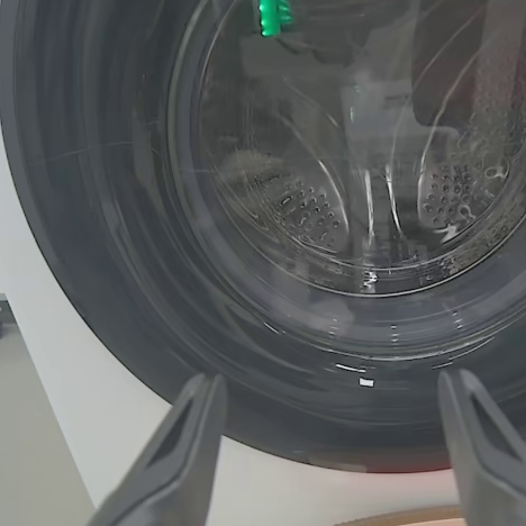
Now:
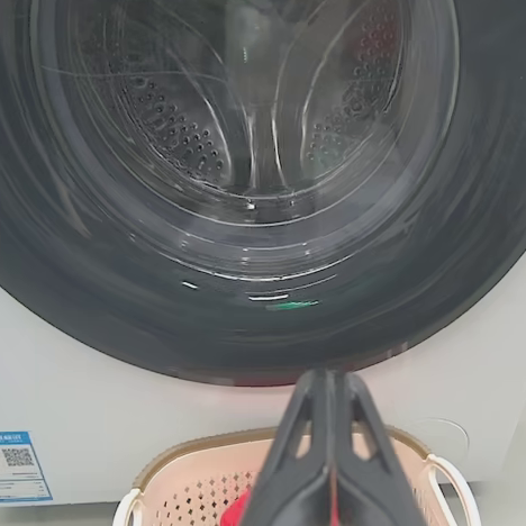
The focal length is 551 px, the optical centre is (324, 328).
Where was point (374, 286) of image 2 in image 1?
out of view
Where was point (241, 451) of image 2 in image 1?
out of view
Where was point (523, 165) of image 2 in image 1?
out of view
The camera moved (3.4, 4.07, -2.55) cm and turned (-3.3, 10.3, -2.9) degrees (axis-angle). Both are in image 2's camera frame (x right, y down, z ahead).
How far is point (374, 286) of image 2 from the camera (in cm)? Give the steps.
In image 1: out of view, so can't triangulate
Depth ≈ 45.8 cm
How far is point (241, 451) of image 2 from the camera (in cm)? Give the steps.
In image 1: out of view, so can't triangulate
Depth ≈ 54.9 cm
